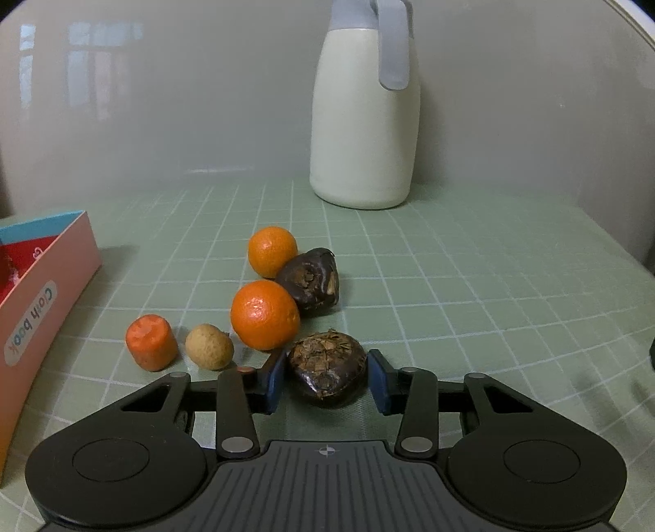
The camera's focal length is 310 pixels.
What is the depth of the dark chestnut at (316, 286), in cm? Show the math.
Physical span ≈ 4.2 cm
Endpoints: (296, 256), (330, 307)
Span in the image = √((330 − 296)² + (307 − 256)²) = 61 px
Distance = focal length × physical span ÷ span in the image = 310 × 4.2 ÷ 61 = 21.3 cm
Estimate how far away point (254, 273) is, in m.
0.240
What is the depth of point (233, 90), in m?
0.359
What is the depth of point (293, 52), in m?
0.333
